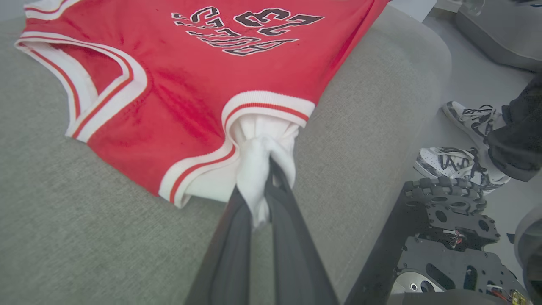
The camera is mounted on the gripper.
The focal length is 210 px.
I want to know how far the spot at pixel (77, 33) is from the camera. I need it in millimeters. 195
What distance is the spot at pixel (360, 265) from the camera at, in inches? 6.6
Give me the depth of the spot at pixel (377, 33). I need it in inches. 12.8
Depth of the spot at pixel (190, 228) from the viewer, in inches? 5.4
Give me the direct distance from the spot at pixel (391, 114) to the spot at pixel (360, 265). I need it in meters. 0.171
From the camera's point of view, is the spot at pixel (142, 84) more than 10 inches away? no
